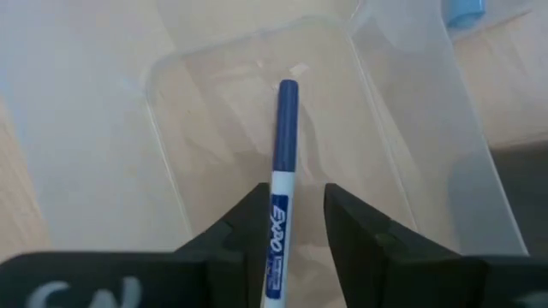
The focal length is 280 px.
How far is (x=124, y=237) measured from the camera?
0.486 ft

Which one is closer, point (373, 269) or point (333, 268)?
point (373, 269)

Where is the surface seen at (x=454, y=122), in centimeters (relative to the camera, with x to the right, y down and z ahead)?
(11.3, -2.0, 17.1)

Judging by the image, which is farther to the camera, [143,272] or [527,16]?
[527,16]

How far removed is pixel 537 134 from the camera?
0.574 ft

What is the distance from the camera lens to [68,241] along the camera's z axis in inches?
5.71

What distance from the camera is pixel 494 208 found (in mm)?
168

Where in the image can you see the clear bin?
[214, 102]

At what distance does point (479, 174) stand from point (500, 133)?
0.03 m

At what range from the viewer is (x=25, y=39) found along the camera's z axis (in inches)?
5.95

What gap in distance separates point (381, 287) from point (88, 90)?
0.17 metres

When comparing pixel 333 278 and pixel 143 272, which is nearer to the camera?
pixel 143 272

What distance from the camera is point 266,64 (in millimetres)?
163

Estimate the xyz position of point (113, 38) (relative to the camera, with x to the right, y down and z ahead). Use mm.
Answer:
(-90, -66, 156)

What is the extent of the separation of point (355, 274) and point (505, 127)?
163mm

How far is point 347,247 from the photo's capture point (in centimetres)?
8.6

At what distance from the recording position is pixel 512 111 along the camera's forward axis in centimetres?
17.5

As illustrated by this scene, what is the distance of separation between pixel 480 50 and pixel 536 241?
4.86 inches
